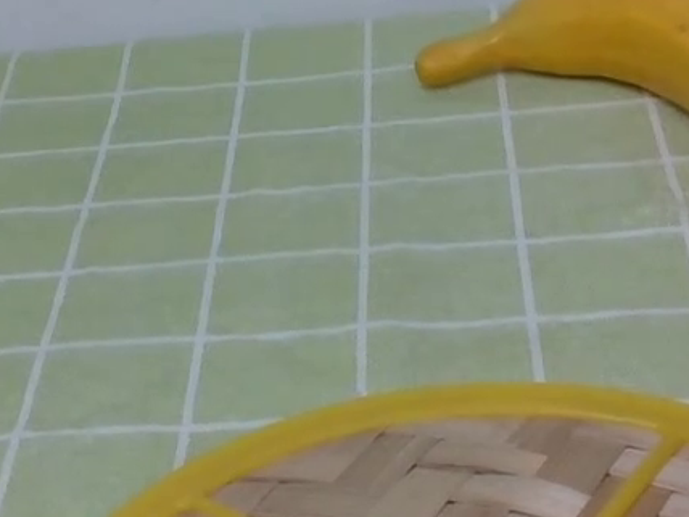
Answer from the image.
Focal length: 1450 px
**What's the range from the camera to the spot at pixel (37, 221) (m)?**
0.478

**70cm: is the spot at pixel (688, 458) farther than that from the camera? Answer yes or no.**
no

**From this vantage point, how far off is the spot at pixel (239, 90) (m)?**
0.540

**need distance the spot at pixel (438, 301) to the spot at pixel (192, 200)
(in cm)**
10.4

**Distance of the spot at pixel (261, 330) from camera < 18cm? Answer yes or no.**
no

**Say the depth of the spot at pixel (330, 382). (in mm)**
392

